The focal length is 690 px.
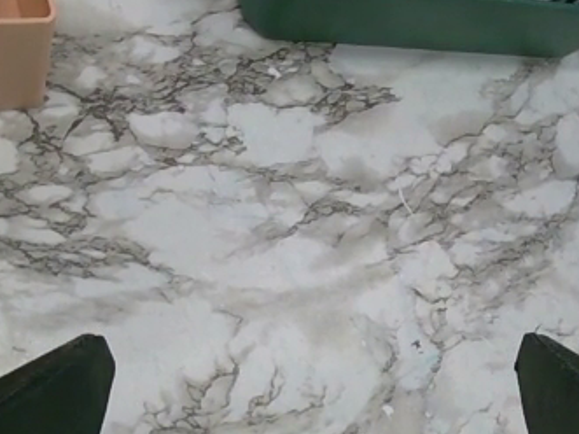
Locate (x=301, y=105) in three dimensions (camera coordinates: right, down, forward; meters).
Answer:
(0.009, -0.071, 0.446)

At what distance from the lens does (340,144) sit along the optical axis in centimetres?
45.0

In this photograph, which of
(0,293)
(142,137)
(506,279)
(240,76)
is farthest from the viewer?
(506,279)

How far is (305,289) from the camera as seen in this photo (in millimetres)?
413

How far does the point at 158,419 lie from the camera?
0.362 metres

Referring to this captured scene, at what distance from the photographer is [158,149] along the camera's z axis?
0.402m

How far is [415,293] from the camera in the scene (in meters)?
0.442

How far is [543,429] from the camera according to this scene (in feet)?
0.415

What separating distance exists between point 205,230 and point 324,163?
0.092m

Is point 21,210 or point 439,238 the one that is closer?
point 21,210

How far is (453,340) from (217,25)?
0.826ft

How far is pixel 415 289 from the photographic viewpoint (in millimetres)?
443

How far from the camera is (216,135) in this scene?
41.8cm

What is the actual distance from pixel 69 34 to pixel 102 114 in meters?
0.049

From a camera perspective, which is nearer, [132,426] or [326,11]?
[132,426]

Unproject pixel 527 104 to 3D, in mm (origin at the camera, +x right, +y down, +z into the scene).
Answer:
(185, -88, 525)

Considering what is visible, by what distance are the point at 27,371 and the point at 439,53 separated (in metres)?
0.438

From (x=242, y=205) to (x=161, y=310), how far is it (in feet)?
0.259

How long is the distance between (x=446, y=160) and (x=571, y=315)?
149 millimetres

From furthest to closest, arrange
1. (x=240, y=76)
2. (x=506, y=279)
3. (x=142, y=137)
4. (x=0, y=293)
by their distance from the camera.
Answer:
(x=506, y=279) → (x=240, y=76) → (x=142, y=137) → (x=0, y=293)

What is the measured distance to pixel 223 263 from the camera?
1.307 ft

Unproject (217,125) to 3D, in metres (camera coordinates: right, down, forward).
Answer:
(-0.042, -0.054, 0.420)

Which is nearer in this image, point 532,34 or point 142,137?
point 142,137
